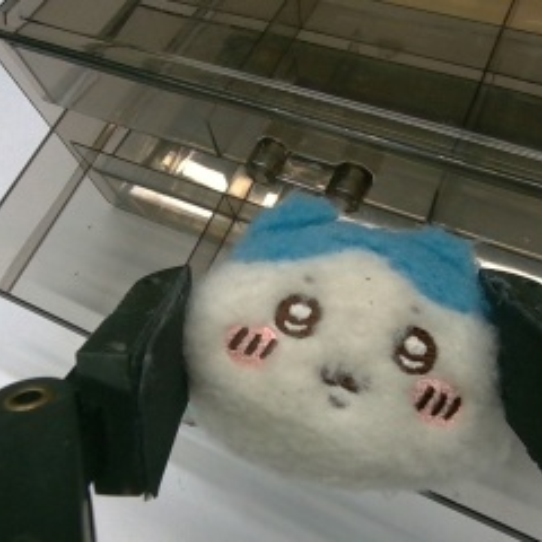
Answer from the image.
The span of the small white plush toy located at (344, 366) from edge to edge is 4.9cm.
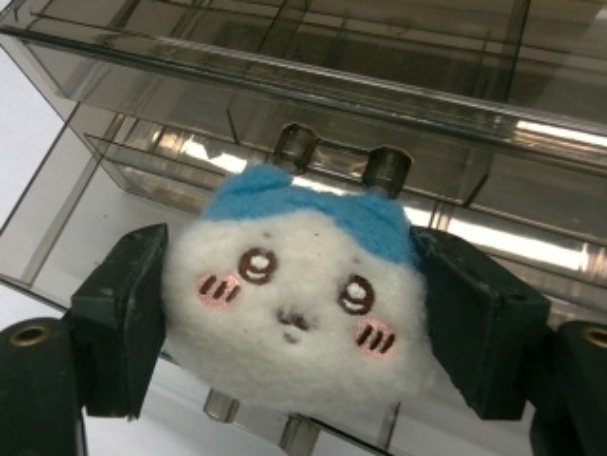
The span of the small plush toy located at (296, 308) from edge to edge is 4.8cm.
